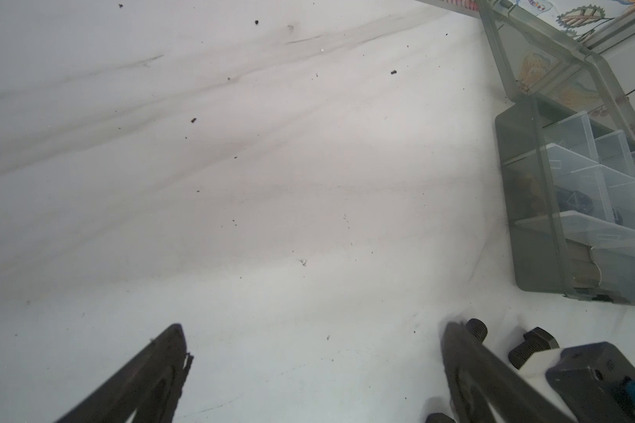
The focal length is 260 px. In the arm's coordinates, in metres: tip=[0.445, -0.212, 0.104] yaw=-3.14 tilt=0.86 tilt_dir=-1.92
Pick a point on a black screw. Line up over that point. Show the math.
Black screw: at (538, 340)
Going straight down, the gripper lands at: (266, 314)
Gap right in the picture ≈ 0.242 m
Gap up in the picture ≈ -0.027 m
Picture right, in the arm's axes = (cos(yaw), sin(yaw)) = (cos(-3.14), sin(-3.14)) = (-1.000, -0.002)
Picture up, in the arm's axes = (-sin(yaw), cos(yaw)) = (0.002, -1.000)
Move = gap right × picture right + gap up × picture up = 0.242 × (-1.000, -0.002) + (-0.027) × (0.002, -1.000) = (-0.242, 0.027) m
Goal = tip + move = (0.445, -0.212) + (-0.242, 0.027) = (0.203, -0.185) m
Distance to move = √((-0.242)² + 0.027²) = 0.244 m
Lined up already (within 0.02 m)? 0.244 ≥ 0.02, so no
